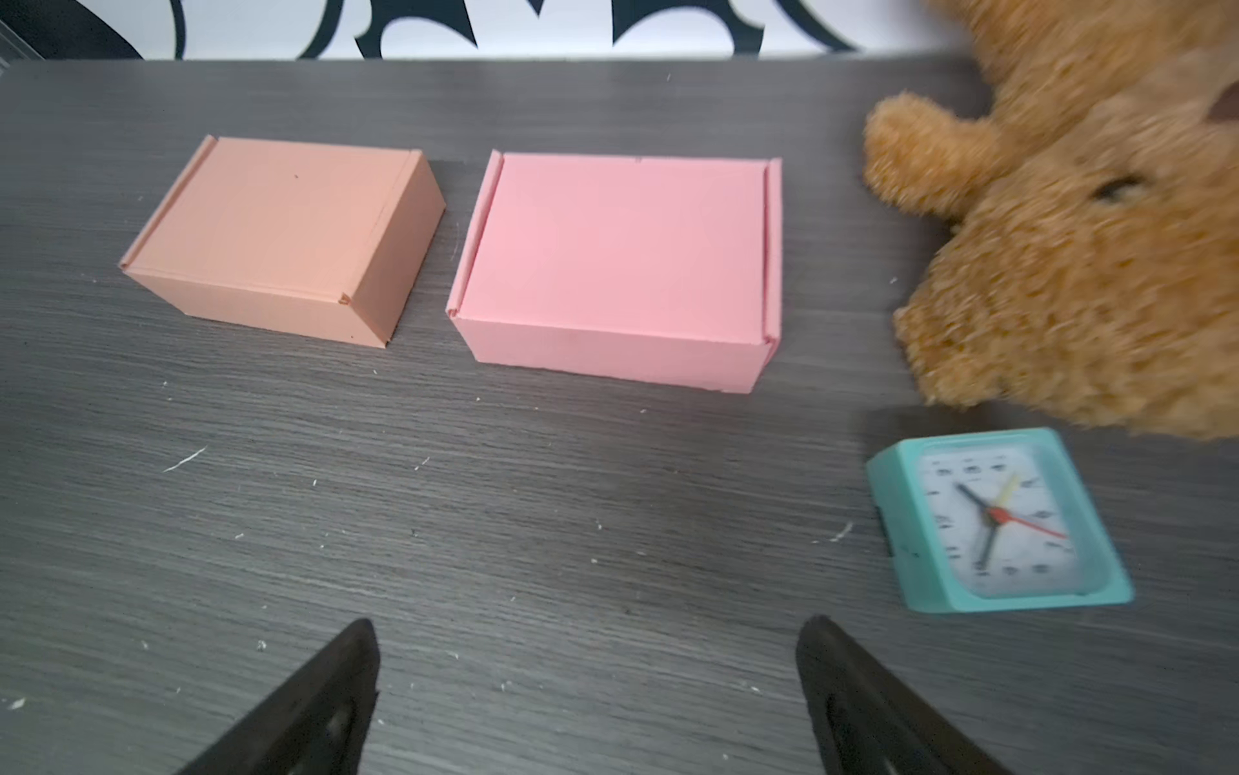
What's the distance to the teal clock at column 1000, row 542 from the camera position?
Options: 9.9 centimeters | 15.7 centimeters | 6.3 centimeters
15.7 centimeters
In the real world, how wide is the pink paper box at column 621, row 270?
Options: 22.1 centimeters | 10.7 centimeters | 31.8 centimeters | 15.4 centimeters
15.4 centimeters
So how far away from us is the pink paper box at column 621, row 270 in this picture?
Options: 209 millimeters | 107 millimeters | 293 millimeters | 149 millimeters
209 millimeters
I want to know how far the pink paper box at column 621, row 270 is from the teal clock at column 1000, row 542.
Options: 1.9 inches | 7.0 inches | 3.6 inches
7.0 inches
